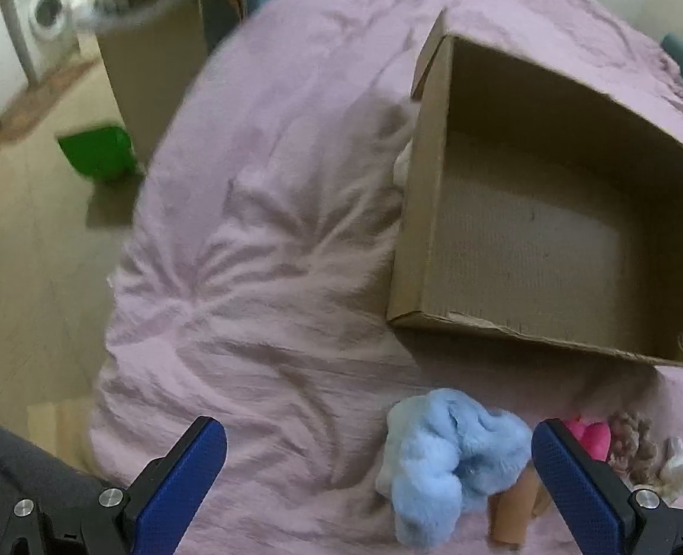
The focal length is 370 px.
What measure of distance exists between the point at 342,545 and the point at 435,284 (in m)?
0.19

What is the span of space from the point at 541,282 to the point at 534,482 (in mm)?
157

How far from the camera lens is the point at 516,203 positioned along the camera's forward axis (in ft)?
0.91

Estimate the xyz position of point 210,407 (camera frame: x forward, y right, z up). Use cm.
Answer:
(21.0, -8.4, -8.0)

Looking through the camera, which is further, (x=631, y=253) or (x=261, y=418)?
(x=631, y=253)

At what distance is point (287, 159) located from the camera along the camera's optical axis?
31.4cm

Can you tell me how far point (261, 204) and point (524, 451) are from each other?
259 mm

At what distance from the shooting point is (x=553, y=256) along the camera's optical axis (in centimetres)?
26.9

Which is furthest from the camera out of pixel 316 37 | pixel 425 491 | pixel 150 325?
pixel 316 37

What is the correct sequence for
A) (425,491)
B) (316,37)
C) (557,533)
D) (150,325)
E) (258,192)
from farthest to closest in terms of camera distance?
1. (316,37)
2. (258,192)
3. (150,325)
4. (557,533)
5. (425,491)

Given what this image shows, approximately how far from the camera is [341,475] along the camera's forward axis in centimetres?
19.5

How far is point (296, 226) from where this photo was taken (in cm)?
29.0

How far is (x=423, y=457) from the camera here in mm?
156

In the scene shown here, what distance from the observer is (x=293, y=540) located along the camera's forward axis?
171 millimetres

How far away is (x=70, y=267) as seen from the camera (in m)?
0.84

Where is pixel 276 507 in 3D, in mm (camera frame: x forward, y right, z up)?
(182, -42, -134)

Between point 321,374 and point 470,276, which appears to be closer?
point 321,374

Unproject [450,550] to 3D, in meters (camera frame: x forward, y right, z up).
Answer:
(0.169, 0.063, -0.165)

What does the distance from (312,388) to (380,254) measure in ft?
0.37

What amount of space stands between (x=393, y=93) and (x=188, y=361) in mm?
354

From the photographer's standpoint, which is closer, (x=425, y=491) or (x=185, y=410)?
(x=425, y=491)

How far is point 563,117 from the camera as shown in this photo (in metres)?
0.23

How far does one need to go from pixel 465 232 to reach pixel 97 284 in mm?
934
